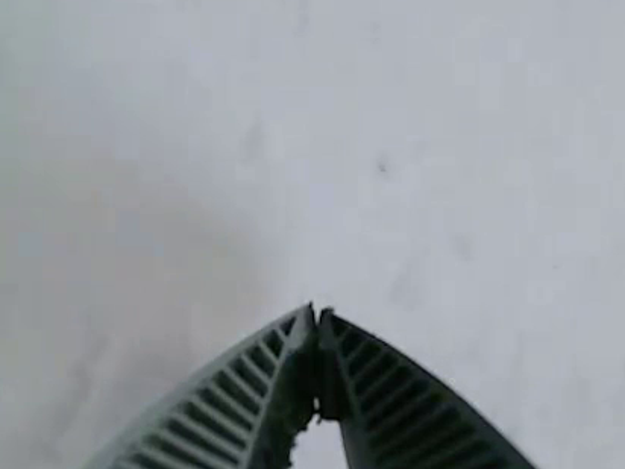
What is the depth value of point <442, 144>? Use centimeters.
Looks like 16.3 centimeters.
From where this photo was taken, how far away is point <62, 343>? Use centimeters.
16.1 centimeters from the camera.
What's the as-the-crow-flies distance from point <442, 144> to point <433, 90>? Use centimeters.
Roughly 1.4 centimeters in a straight line.
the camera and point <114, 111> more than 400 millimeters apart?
No
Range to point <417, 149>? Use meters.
Its depth is about 0.163 meters.
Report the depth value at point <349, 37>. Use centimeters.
Maybe 16.6 centimeters.
